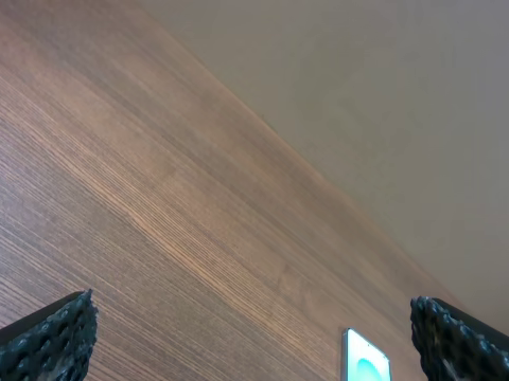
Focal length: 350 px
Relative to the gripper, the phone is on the right.
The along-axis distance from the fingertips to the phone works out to 17.5 cm.
